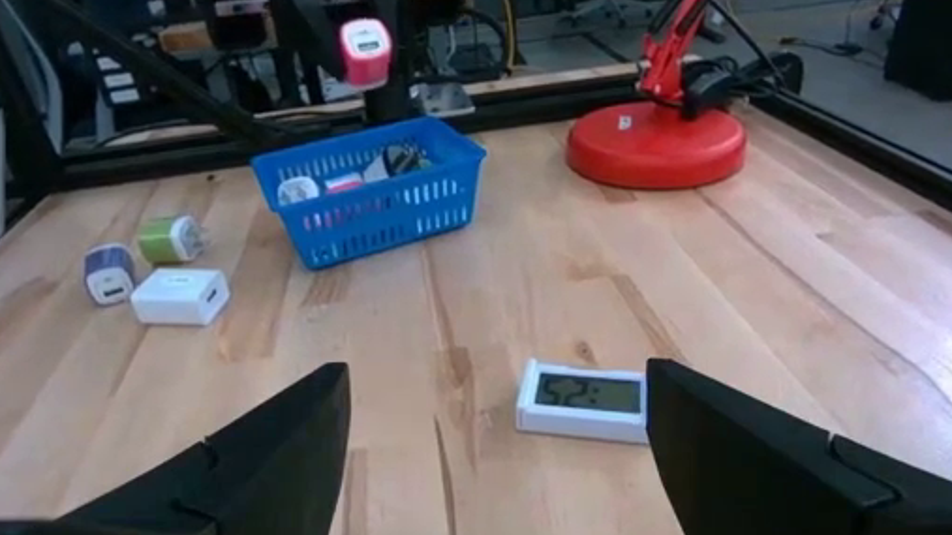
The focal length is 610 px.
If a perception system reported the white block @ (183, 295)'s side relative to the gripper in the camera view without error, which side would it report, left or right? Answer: Left.
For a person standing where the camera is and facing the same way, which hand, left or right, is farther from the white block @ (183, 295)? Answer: Right.
